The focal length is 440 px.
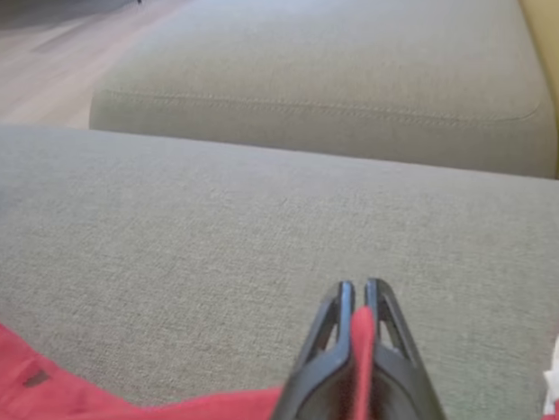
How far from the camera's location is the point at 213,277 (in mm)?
224

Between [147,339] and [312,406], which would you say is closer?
[312,406]

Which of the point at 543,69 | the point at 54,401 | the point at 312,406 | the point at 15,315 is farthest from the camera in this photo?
the point at 543,69

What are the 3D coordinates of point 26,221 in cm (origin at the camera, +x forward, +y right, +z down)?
(28.4, -14.5, 0.8)

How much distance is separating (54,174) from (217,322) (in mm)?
194

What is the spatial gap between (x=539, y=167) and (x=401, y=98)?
166mm

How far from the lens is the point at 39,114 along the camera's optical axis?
1.361 metres

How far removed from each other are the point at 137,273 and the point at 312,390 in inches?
7.01

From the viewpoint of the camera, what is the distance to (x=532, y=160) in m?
0.445

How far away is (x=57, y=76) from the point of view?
1.573m

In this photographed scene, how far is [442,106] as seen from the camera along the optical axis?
457 millimetres

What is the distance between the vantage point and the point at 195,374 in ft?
0.590

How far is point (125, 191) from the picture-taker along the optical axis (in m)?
0.304

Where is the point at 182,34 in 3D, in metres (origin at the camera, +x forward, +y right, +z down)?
(0.617, -0.120, -0.221)

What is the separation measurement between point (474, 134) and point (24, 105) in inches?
53.31

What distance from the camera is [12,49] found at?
183.9cm

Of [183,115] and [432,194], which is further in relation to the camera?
[183,115]

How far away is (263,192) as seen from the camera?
0.290 metres

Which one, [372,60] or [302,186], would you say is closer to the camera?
[302,186]

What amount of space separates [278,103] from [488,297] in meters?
0.358

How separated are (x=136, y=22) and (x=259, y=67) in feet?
5.388

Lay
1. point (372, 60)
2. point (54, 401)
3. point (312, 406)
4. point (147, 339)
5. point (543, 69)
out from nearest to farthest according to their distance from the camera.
point (312, 406) → point (54, 401) → point (147, 339) → point (372, 60) → point (543, 69)

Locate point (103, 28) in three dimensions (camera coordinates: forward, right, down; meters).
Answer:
(1.951, -0.677, -0.706)
